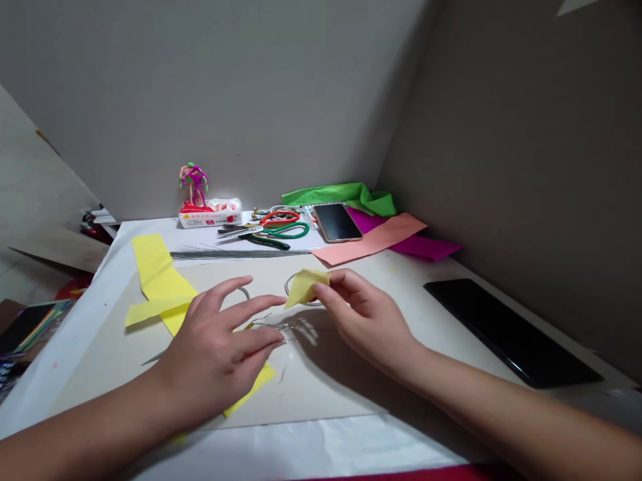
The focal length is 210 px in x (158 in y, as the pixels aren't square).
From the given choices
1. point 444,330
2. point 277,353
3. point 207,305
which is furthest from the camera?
point 444,330

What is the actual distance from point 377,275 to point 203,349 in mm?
312

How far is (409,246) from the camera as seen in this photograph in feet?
1.534

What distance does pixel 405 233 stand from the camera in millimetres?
500

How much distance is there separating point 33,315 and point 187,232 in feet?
4.051

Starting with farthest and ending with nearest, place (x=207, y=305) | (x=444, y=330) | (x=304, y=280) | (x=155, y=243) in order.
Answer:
1. (x=155, y=243)
2. (x=444, y=330)
3. (x=304, y=280)
4. (x=207, y=305)

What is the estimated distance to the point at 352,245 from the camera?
47.2cm

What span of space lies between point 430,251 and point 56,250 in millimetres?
1871

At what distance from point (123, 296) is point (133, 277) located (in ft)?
0.178

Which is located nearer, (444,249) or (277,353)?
(277,353)

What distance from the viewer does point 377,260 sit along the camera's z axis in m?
0.428

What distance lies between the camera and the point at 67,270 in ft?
2.964

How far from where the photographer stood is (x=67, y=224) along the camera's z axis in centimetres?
106.2

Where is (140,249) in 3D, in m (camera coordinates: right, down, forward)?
(-0.418, 0.027, 0.394)

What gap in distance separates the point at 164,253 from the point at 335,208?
0.592 metres

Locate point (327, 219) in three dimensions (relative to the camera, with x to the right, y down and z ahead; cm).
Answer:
(1.9, -11.0, 84.2)

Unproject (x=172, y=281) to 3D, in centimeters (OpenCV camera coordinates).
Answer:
(-26.3, 10.1, 31.8)

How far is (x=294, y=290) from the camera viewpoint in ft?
0.741

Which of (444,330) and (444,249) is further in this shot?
(444,249)

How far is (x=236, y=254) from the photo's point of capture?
1.368ft

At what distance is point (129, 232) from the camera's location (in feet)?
1.469

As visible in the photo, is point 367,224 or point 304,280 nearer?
point 304,280

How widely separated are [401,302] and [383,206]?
30.4 cm
